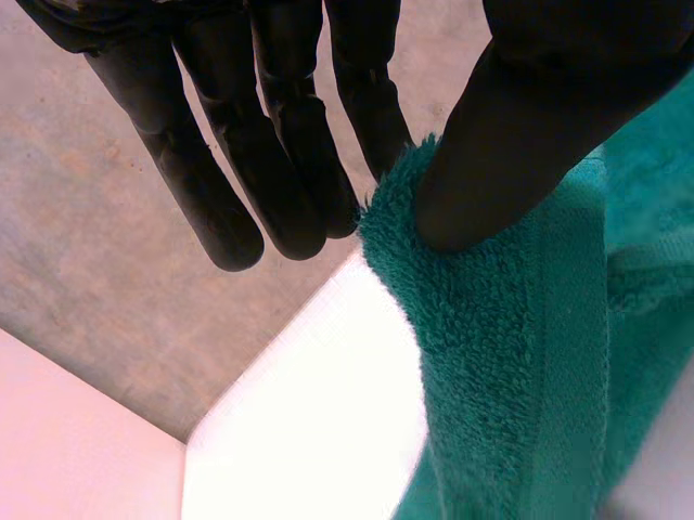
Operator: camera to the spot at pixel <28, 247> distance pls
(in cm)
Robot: 64.5cm
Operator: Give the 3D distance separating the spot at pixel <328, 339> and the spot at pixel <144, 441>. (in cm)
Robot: 34.5cm
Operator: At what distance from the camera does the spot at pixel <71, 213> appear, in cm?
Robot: 65.6cm
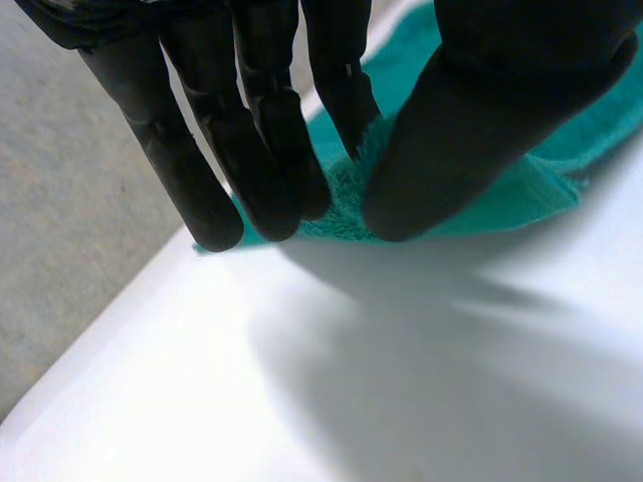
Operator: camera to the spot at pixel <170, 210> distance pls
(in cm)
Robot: 61.3cm
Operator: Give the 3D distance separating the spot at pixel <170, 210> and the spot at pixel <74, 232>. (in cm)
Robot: 13.3cm
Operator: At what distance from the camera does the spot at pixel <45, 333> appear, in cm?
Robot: 54.8cm
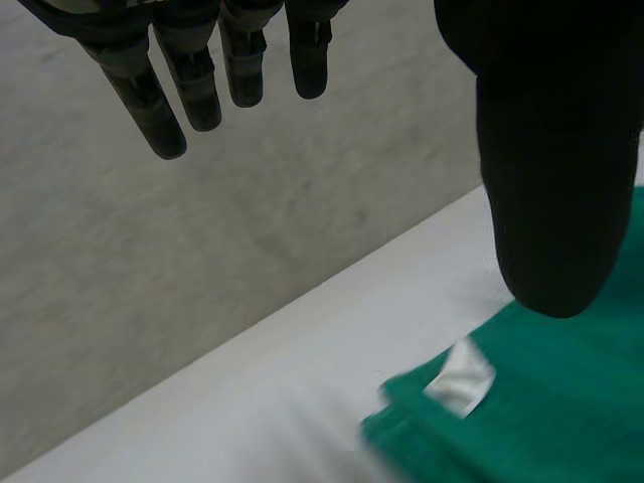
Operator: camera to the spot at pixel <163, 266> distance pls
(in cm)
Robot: 60.3cm
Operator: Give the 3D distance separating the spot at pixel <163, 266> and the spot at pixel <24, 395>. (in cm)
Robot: 24.7cm
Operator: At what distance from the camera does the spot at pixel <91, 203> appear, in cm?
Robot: 56.6cm
